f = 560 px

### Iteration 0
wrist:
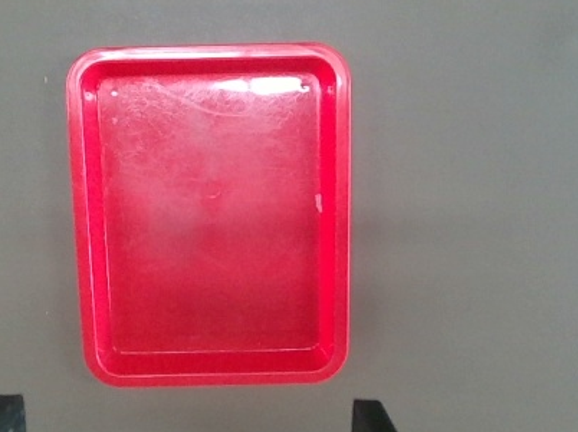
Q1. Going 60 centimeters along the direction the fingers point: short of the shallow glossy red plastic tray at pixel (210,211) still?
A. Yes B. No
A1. B.

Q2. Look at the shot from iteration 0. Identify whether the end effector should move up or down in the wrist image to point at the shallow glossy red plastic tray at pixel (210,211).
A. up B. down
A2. A.


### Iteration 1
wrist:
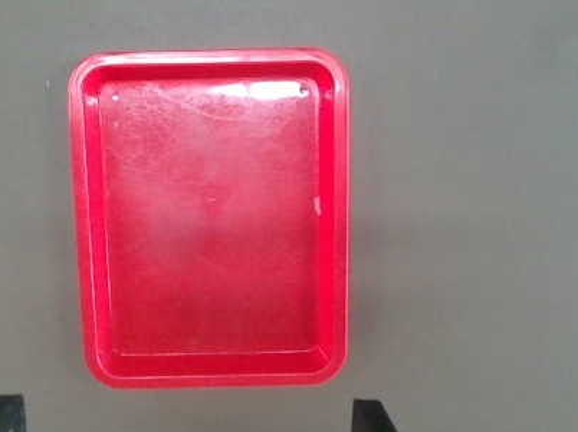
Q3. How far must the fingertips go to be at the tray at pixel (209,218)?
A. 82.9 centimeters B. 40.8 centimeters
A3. B.


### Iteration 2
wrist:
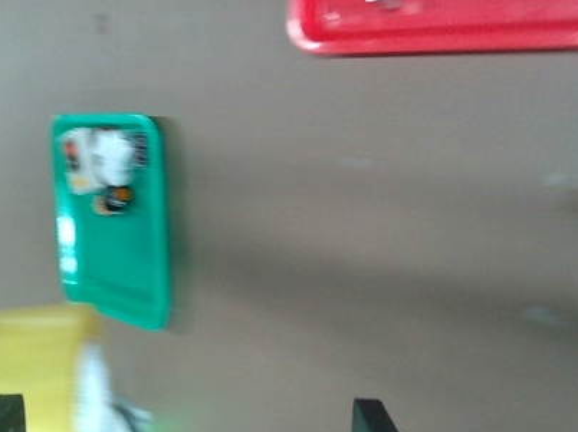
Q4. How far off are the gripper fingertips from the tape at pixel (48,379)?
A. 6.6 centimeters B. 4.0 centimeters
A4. A.


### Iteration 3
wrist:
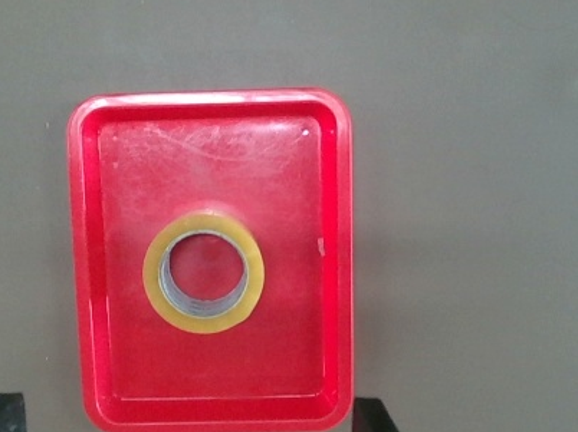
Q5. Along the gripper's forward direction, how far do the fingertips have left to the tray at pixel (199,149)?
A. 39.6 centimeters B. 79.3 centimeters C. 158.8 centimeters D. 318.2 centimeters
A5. A.

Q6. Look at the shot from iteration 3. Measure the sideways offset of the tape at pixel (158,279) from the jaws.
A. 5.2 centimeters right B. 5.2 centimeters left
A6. B.

